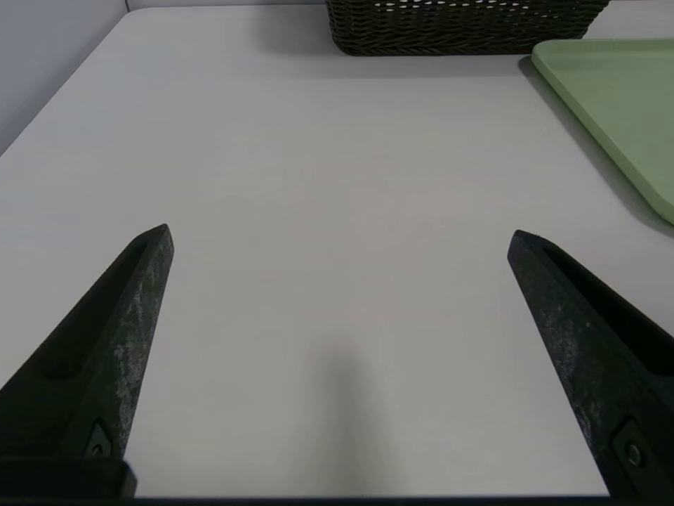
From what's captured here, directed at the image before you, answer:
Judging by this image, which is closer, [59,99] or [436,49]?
[59,99]

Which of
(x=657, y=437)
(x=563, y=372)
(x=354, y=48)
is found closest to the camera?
(x=657, y=437)

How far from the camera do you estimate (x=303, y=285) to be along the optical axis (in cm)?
22.8

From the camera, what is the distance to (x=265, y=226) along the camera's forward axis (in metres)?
0.259

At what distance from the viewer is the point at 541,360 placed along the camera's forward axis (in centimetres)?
20.3

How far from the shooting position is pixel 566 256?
11.0cm

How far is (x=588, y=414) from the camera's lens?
93 millimetres

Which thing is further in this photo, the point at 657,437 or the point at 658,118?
the point at 658,118

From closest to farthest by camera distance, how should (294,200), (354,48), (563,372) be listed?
(563,372) → (294,200) → (354,48)

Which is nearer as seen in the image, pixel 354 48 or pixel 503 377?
pixel 503 377

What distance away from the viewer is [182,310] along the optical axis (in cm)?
21.4

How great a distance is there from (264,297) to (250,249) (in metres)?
0.035

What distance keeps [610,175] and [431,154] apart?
4.50 inches

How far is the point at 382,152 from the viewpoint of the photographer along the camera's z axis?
0.317 meters

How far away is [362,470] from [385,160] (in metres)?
0.204

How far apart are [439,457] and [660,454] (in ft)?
0.354

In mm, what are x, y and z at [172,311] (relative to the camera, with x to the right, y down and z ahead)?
(-80, 28, 214)

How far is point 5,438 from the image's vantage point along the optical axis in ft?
0.197

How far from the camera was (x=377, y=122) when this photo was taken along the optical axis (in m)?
0.347

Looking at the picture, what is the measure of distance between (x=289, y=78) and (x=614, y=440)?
1.242 ft

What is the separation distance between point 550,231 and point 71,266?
0.265m

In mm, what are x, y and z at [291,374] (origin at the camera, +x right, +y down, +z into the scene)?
(-20, 52, 192)

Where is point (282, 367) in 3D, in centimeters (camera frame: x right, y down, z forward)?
(-2.4, 5.0, 19.5)
